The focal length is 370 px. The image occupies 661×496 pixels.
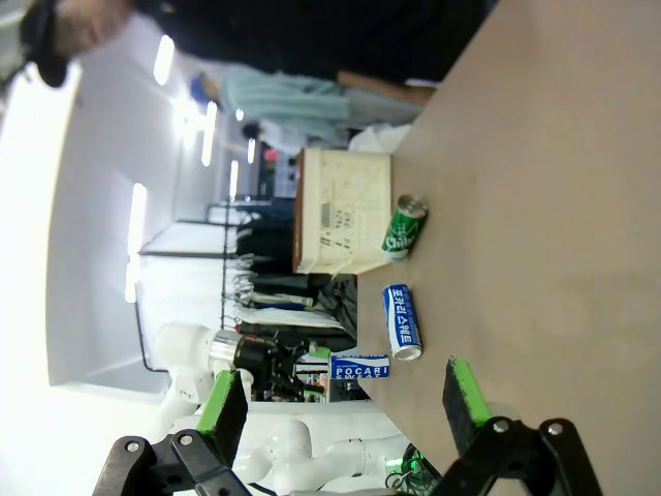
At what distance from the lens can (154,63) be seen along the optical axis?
3114mm

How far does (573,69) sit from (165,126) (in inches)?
155.54

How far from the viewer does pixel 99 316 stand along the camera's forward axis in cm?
241.5

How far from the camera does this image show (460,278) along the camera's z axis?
1.609ft

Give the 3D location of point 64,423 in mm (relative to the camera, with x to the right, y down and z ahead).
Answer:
(-1486, 934, 1577)

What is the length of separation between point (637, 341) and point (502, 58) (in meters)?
0.338

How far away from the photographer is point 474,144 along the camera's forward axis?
45.2 cm

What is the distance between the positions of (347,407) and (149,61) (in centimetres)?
345.4

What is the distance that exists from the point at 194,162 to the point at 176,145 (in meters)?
0.521

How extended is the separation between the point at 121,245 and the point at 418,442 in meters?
2.930

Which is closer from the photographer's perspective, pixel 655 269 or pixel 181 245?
pixel 655 269

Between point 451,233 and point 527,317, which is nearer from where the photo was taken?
point 527,317

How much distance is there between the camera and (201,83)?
1.772 meters

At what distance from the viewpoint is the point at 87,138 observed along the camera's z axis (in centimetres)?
227.1

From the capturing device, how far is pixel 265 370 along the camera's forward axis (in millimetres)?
669

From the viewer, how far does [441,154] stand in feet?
1.856

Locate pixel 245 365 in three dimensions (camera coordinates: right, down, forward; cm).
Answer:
(-16.1, 20.4, 66.5)

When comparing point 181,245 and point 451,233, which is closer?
point 451,233

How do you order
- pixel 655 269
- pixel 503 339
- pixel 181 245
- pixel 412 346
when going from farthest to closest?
pixel 181 245 → pixel 412 346 → pixel 503 339 → pixel 655 269

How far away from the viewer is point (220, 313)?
240.3cm

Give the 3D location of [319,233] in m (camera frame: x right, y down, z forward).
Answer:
(-0.027, -0.047, 0.802)

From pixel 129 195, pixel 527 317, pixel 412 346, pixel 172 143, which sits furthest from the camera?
pixel 172 143

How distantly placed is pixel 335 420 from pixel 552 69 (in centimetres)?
205.8
